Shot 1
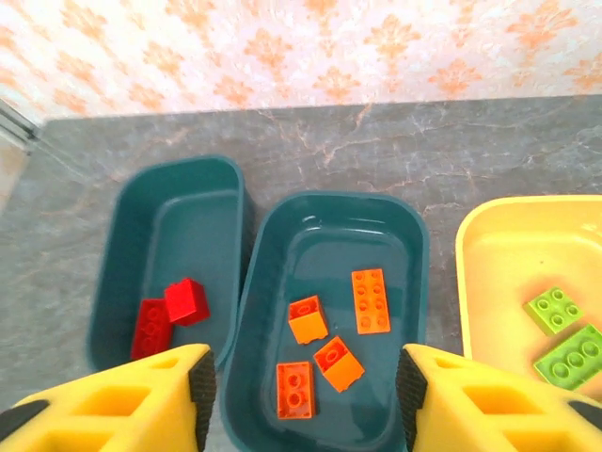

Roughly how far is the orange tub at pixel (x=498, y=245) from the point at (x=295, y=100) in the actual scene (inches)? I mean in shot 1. That's roughly 12.3 inches.
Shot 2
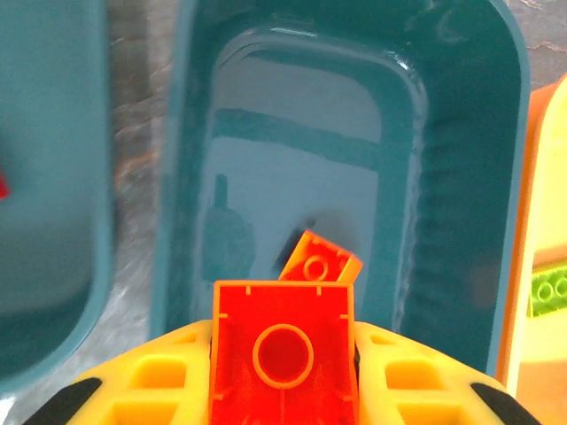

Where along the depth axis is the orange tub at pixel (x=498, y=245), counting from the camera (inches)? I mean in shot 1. 14.6 inches.
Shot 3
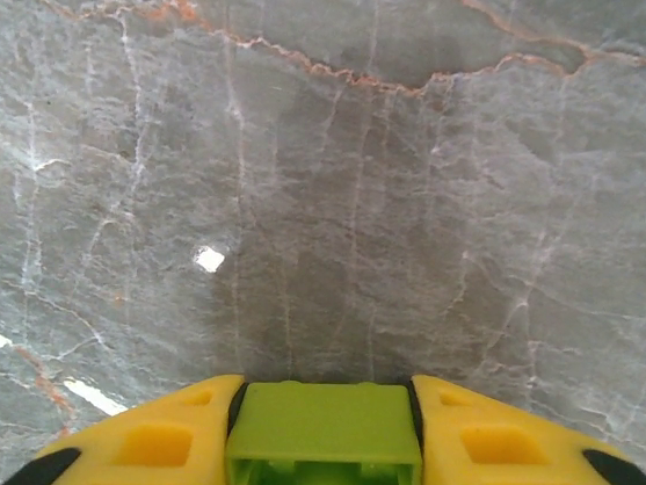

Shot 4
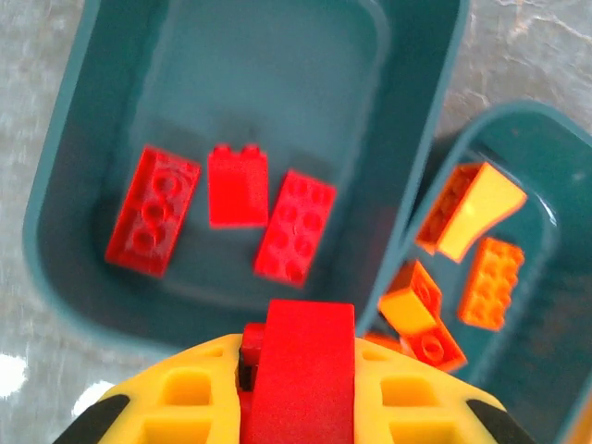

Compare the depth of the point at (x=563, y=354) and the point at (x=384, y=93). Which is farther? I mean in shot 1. Looks like the point at (x=384, y=93).
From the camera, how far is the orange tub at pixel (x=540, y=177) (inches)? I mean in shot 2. Somewhere near 6.7 inches.
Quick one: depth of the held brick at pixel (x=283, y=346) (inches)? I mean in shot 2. Close to 3.2 inches.
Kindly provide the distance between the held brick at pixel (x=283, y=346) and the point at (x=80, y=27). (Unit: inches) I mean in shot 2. It comes to 7.4 inches.
